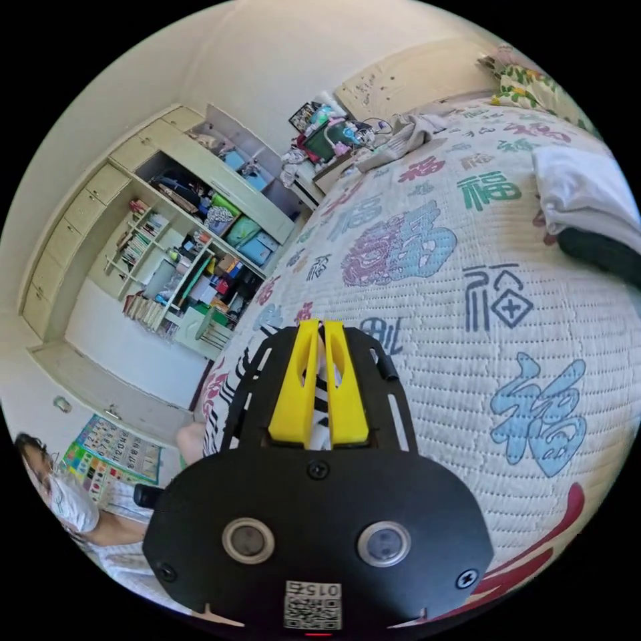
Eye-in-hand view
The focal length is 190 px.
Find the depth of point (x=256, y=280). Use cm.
about 242.8 centimeters

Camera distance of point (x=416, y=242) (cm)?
about 26.6 centimeters

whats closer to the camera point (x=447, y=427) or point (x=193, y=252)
point (x=447, y=427)

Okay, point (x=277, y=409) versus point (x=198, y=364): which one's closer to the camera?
point (x=277, y=409)

